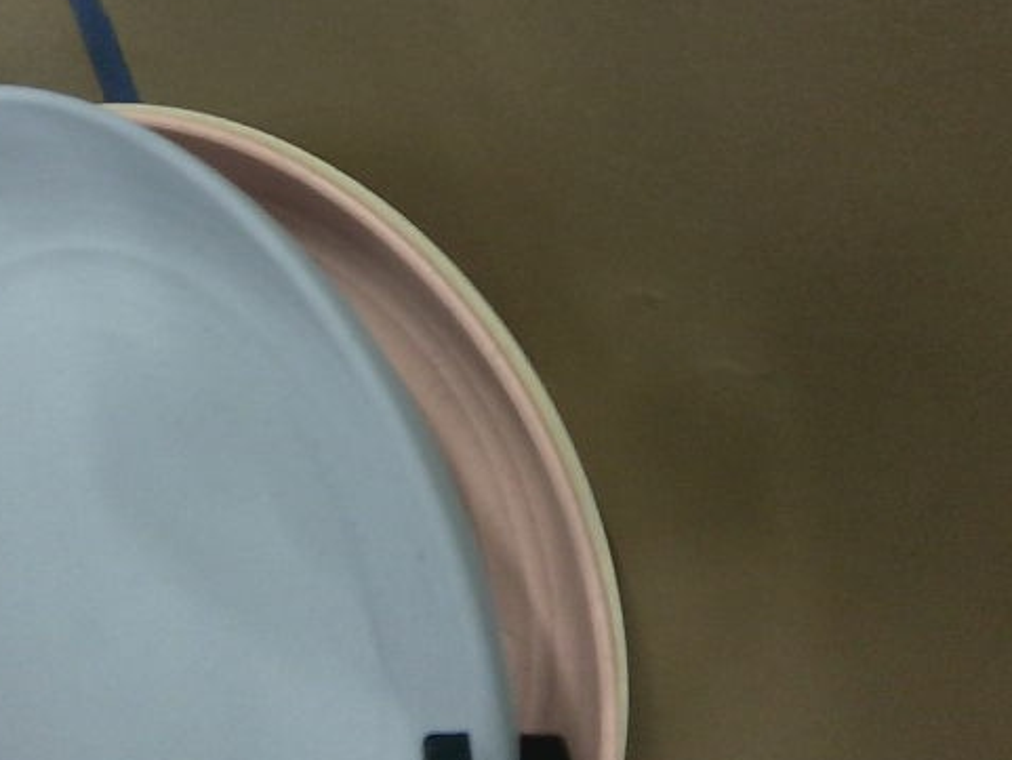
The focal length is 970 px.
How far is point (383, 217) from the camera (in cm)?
19.6
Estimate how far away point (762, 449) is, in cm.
19.4
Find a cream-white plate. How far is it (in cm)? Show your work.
Position in the image: (585, 523)
Edges: (245, 126), (628, 699)
Span in the image = sqrt((628 - 245)^2 + (699 - 126)^2) = 689 px
Real span ≈ 14.2 cm
Distance = focal length * real span / span in the image = 970 * 14.2 / 689 = 20.0 cm
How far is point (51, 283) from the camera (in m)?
0.212
